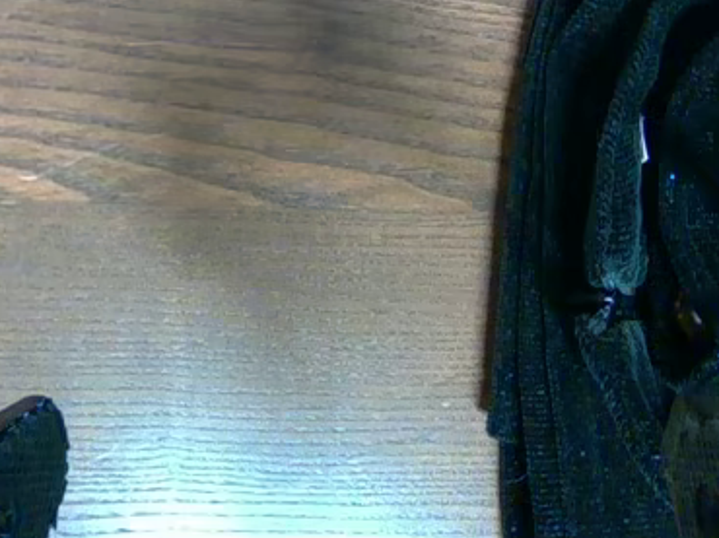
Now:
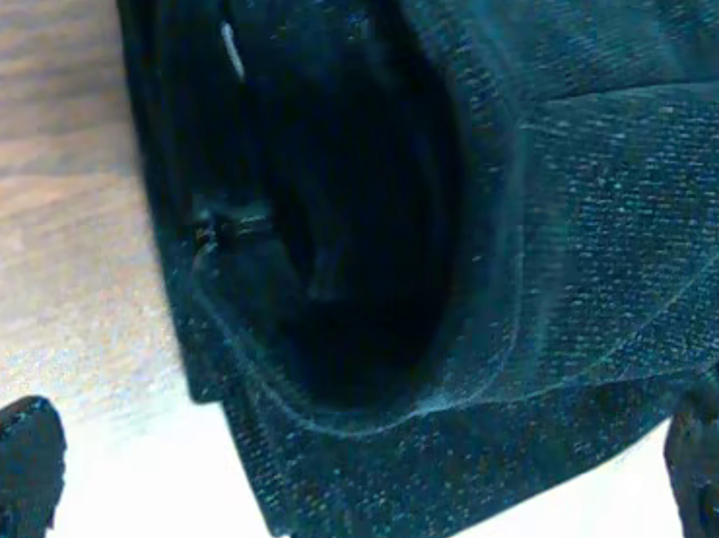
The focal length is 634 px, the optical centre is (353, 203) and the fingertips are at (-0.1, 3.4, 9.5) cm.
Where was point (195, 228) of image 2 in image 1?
[598, 291]
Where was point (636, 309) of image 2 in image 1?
out of view
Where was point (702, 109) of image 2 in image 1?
out of view
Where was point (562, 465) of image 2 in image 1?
out of view
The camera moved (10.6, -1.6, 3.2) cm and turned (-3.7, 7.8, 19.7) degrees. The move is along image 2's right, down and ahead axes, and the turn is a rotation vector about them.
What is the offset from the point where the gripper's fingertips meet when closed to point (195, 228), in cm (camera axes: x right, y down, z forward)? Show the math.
In image 1: (598, 291)
Lens distortion: small
Corrected for the turn = (598, 291) rotated by (3.7, -7.8, -19.7) degrees = (512, 178)
Parallax in x = 512 - 195 = 317 px
Pixels from centre = 512 - 353 = 159 px
Depth = (focal length * move right - pixels from centre * move ahead) / parallax = (634 * 10.6 - 159 * 3.2) / 317 = (6720.4 - 508.8) / 317 = 6211.6 / 317 = 19.6 cm
Right of the camera = (x - centre x) * depth / focal length = (195 - 353) * 19.6 / 634 = -4.9 cm
Down from the camera = (y - centre y) * depth / focal length = (228 - 203) * 19.6 / 634 = 0.8 cm
From the fingertips = (right, down, depth) - fingertips = (-4.9, 0.8, 19.6) - (-0.1, 3.4, 9.5) = (-4.8, -2.6, 10.1) cm
If I closed now, would that point be between the fingertips? no
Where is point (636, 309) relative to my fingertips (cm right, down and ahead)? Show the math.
In image 1: out of view, so can't triangulate
Depth: about 20.4 cm
Right of the camera = (x - centre x) * depth / focal length = (636 - 353) * 20.4 / 634 = 9.1 cm
Down from the camera = (y - centre y) * depth / focal length = (309 - 203) * 20.4 / 634 = 3.4 cm
From the fingertips = (right, down, depth) - fingertips = (9.1, 3.4, 20.4) - (-0.1, 3.4, 9.5) = (9.2, 0.0, 10.9) cm
If I closed now, would that point be between the fingertips? no
